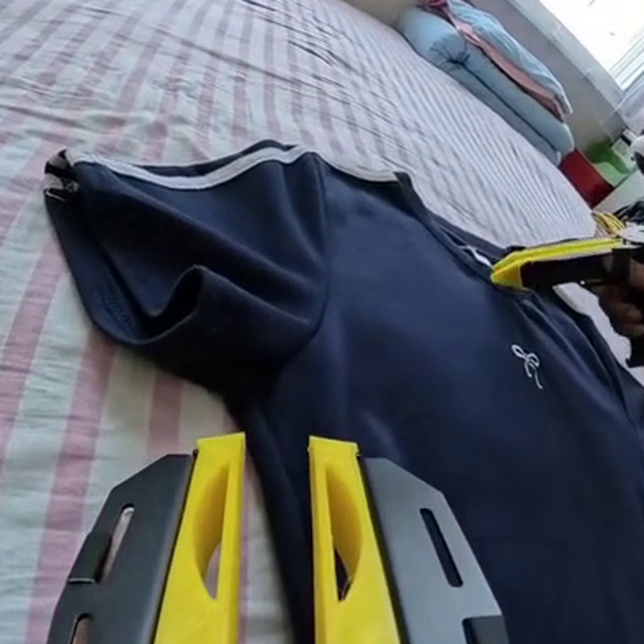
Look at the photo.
The distance from the camera to point [533, 540] comes out to 0.368 m.
The distance from the camera to point [489, 424] comes out to 0.425 m.
The distance from the camera to point [144, 344] comes out to 0.261 m.
The distance from the camera to point [144, 322] comes out to 0.294 m.
The distance from the camera to point [581, 108] comes out to 2.623 m.
The distance from the camera to point [97, 429] comes out to 0.235 m.
